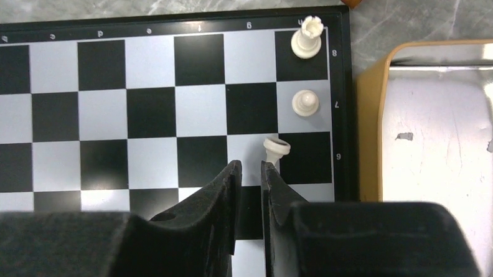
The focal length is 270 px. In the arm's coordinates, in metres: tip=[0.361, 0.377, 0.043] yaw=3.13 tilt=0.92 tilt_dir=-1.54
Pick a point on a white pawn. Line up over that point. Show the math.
White pawn: at (306, 43)
Spot straight below the gripper: (253, 167)
Error right in the picture ≈ 0.031 m
Error up in the picture ≈ 0.071 m
Picture right, in the arm's axes = (cos(yaw), sin(yaw)) = (cos(3.13), sin(3.13)) = (-1.000, 0.012)
Picture up, in the arm's axes = (-sin(yaw), cos(yaw)) = (-0.012, -1.000)
Move = error right × picture right + error up × picture up = 0.031 × (-1.000, 0.012) + 0.071 × (-0.012, -1.000) = (-0.032, -0.071) m
Target = tip + move = (0.361, 0.377) + (-0.032, -0.071) = (0.329, 0.306) m
Length of the move = √((-0.032)² + (-0.071)²) = 0.078 m
Lined up to begin with (within 0.02 m)? 0.078 ≥ 0.02, so no
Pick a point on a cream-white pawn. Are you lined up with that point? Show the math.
Cream-white pawn: at (305, 102)
Spot straight below the gripper: (253, 167)
Error right in the picture ≈ 0.031 m
Error up in the picture ≈ 0.037 m
Picture right, in the arm's axes = (cos(yaw), sin(yaw)) = (cos(3.13), sin(3.13)) = (-1.000, 0.012)
Picture up, in the arm's axes = (-sin(yaw), cos(yaw)) = (-0.012, -1.000)
Move = error right × picture right + error up × picture up = 0.031 × (-1.000, 0.012) + 0.037 × (-0.012, -1.000) = (-0.031, -0.037) m
Target = tip + move = (0.361, 0.377) + (-0.031, -0.037) = (0.330, 0.340) m
Length of the move = √((-0.031)² + (-0.037)²) = 0.048 m
Lined up (within 0.02 m)? 0.048 ≥ 0.02, so no
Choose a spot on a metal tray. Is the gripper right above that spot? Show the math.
Metal tray: at (438, 91)
Spot straight below the gripper: (253, 167)
Error right in the picture ≈ 0.120 m
Error up in the picture ≈ 0.048 m
Picture right, in the arm's axes = (cos(yaw), sin(yaw)) = (cos(3.13), sin(3.13)) = (-1.000, 0.012)
Picture up, in the arm's axes = (-sin(yaw), cos(yaw)) = (-0.012, -1.000)
Move = error right × picture right + error up × picture up = 0.120 × (-1.000, 0.012) + 0.048 × (-0.012, -1.000) = (-0.121, -0.047) m
Target = tip + move = (0.361, 0.377) + (-0.121, -0.047) = (0.240, 0.330) m
Length of the move = √((-0.121)² + (-0.047)²) = 0.130 m
Lined up (within 0.02 m)? 0.130 ≥ 0.02, so no
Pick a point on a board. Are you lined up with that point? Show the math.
Board: at (140, 99)
Spot straight below the gripper: (253, 167)
Error right in the picture ≈ -0.070 m
Error up in the picture ≈ 0.041 m
Picture right, in the arm's axes = (cos(yaw), sin(yaw)) = (cos(3.13), sin(3.13)) = (-1.000, 0.012)
Picture up, in the arm's axes = (-sin(yaw), cos(yaw)) = (-0.012, -1.000)
Move = error right × picture right + error up × picture up = -0.070 × (-1.000, 0.012) + 0.041 × (-0.012, -1.000) = (0.070, -0.042) m
Target = tip + move = (0.361, 0.377) + (0.070, -0.042) = (0.431, 0.335) m
Length of the move = √(0.070² + (-0.042)²) = 0.082 m
Lined up (within 0.02 m)? 0.082 ≥ 0.02, so no
